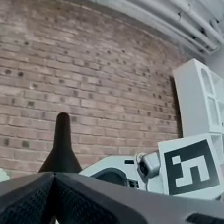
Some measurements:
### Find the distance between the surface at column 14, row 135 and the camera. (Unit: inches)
26.1 inches.

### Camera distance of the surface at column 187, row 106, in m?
The camera is 1.426 metres from the surface at column 187, row 106.

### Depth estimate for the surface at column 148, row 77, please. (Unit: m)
About 1.415 metres from the camera.

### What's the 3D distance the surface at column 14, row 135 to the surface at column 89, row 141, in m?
approx 0.452 metres

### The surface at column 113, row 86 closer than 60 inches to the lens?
yes

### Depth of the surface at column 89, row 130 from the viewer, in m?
Somewhere near 0.939 metres.

